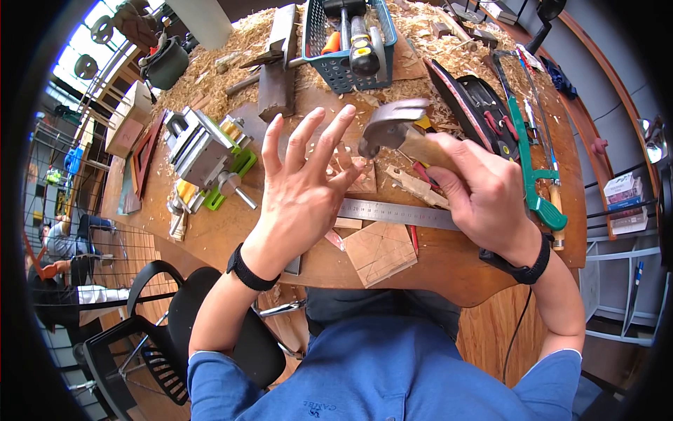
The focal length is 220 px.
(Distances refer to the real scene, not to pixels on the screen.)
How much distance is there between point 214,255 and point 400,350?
36.0 centimetres

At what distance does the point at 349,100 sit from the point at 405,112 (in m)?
0.251

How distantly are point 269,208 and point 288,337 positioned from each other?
3.481 ft

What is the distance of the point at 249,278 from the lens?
0.719 feet

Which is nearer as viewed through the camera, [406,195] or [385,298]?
[406,195]

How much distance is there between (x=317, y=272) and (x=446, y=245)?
0.206 metres

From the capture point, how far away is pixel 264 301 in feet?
3.428

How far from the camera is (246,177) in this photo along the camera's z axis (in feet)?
1.161

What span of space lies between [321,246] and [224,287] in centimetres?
15.6

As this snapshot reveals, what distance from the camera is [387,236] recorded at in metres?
0.310

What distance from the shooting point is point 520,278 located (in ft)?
0.574

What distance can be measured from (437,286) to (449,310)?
8.03 inches

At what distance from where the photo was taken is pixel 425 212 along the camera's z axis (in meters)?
0.305

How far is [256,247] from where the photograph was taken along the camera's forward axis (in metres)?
0.220

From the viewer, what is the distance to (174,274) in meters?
0.575

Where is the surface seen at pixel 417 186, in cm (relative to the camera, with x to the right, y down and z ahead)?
(10.5, -4.7, 31.3)

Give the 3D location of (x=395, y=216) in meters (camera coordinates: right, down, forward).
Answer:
(0.068, -0.001, 0.310)

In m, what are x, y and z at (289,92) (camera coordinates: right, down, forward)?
(-0.107, -0.225, 0.333)

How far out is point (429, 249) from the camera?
0.317 m
